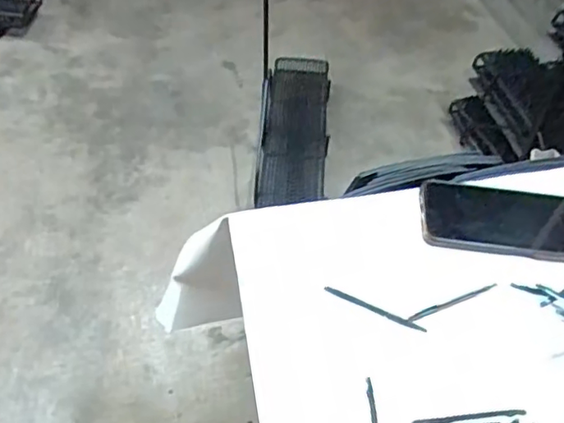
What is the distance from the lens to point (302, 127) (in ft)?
5.195

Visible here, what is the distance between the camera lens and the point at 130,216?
4.472ft

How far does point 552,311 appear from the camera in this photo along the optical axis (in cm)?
50.1

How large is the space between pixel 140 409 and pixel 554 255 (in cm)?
78.9

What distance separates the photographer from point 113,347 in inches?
44.21

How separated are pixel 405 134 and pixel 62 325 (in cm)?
107.6

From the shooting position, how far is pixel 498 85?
5.092 feet

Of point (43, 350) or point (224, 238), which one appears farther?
point (43, 350)

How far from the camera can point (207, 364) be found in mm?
1111

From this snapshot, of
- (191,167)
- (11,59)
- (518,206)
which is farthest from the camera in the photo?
(11,59)

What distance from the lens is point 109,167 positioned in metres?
1.478

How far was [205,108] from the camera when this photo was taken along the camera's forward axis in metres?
1.589

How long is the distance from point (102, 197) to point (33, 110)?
0.379 metres

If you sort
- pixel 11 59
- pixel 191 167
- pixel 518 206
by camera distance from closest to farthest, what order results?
1. pixel 518 206
2. pixel 191 167
3. pixel 11 59

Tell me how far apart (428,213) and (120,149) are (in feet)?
3.679

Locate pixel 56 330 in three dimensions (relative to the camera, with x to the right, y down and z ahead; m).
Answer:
(-0.438, 0.231, 1.126)

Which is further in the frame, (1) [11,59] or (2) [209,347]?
(1) [11,59]

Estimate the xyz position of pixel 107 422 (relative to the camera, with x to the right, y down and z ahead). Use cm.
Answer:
(-31.2, 37.6, 103.4)

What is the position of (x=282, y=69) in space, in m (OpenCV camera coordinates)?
(0.000, -0.403, 1.644)

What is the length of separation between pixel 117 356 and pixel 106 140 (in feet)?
2.120

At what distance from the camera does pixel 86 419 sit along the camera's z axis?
1038 mm

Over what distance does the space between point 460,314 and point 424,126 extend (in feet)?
4.213

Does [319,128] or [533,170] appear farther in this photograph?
[319,128]
